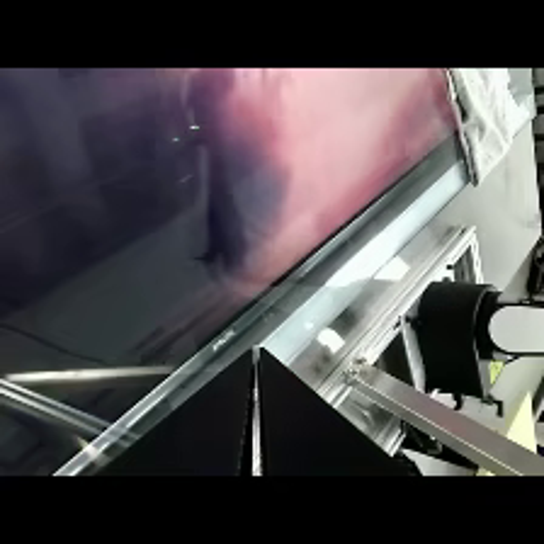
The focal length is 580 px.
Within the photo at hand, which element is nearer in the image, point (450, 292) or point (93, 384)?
point (93, 384)

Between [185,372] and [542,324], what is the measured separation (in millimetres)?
401

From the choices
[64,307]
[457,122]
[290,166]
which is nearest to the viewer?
[64,307]

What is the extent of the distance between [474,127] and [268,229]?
17.36 inches

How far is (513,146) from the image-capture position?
0.94m

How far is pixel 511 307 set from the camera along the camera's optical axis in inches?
25.49

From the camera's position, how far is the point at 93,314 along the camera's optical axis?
39.0 centimetres

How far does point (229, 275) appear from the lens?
48.4 cm

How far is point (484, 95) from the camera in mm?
806

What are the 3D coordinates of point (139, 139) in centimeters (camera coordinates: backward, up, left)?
(-40.2, 9.8, 7.9)

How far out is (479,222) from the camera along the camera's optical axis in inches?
34.16

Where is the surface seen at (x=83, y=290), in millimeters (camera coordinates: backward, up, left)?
(-382, -6, 111)

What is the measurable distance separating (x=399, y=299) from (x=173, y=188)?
365 mm

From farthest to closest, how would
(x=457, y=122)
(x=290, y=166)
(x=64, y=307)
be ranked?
(x=457, y=122)
(x=290, y=166)
(x=64, y=307)

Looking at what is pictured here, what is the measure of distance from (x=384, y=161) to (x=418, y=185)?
89mm

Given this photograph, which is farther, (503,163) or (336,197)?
(503,163)

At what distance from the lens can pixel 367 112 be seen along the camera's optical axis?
0.61m

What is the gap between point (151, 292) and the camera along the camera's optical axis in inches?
16.72

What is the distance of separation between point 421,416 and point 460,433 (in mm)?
38

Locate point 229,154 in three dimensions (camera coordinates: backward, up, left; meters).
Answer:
(-0.468, 0.102, 0.019)

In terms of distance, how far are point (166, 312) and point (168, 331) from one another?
0.02m

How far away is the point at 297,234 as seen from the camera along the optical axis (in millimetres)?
548

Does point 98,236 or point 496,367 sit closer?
point 98,236
